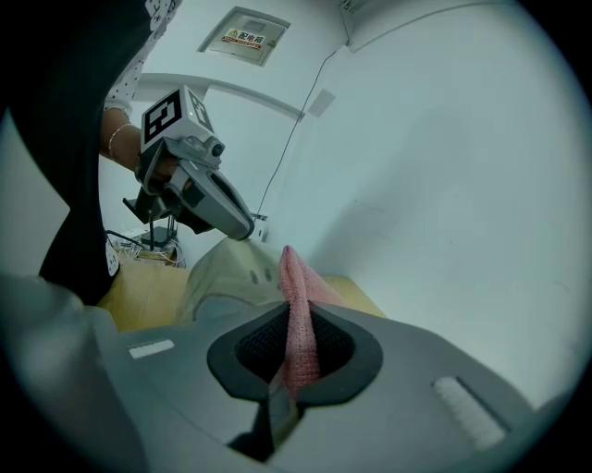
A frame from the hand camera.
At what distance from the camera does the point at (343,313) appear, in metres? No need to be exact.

Looks like 0.08 metres.

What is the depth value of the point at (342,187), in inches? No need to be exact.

It's 22 inches away.

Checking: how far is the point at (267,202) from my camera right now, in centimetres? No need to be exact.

About 102 centimetres.

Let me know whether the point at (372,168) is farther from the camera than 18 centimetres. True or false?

True

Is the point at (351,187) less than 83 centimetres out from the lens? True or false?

True

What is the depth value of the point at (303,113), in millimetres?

It's roughly 778 millimetres from the lens.

